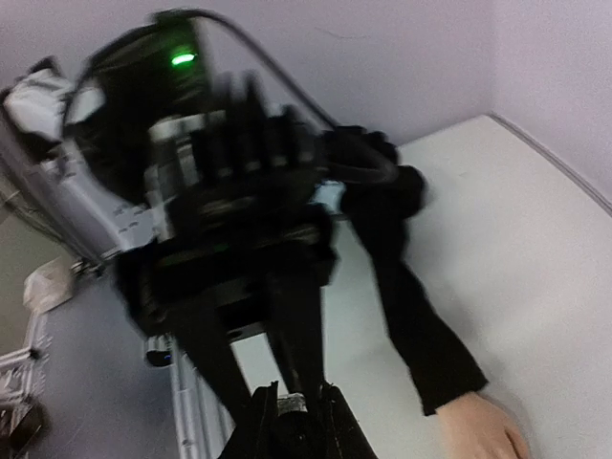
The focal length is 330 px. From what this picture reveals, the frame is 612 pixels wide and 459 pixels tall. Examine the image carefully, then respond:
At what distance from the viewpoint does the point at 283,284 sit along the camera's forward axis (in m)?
0.126

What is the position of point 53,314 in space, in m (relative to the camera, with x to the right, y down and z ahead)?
(-0.649, 0.222, 0.684)

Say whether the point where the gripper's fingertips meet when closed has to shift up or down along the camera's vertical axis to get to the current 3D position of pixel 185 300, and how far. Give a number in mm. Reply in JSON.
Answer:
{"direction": "up", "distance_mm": 25}

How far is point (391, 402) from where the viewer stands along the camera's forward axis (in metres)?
0.372

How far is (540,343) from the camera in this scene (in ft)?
1.145

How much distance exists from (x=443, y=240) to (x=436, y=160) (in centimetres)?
23.0

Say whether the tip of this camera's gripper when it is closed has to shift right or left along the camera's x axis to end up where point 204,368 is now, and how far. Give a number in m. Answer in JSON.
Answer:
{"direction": "left", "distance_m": 0.036}

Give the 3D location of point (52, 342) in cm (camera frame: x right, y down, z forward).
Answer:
(-59.9, 27.4, 61.3)

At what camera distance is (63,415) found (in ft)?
1.519

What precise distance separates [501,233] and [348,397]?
1.202ft

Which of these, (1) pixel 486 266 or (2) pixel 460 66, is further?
(2) pixel 460 66

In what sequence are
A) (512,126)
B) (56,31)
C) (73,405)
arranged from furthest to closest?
(512,126) → (73,405) → (56,31)

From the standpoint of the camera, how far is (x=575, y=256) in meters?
0.409

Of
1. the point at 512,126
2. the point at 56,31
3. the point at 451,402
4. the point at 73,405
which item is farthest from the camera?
the point at 512,126

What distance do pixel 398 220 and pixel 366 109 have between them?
0.821 ft

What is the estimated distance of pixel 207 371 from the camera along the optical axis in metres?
0.106

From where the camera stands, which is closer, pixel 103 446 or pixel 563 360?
pixel 563 360

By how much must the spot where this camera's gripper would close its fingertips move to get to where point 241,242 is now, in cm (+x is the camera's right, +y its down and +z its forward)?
(-2.6, -4.6, 3.9)

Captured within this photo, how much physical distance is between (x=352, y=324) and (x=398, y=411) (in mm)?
149

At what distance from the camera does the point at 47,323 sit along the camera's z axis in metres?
0.666

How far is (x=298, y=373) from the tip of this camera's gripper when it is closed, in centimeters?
1.9

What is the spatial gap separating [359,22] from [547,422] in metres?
0.667

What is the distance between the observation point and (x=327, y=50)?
520 millimetres

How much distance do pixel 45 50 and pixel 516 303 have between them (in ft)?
2.900

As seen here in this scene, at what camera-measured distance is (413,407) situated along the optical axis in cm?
35.8

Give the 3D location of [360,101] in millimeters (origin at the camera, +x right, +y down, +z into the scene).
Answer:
(118, -247, 597)

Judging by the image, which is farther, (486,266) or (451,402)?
(486,266)
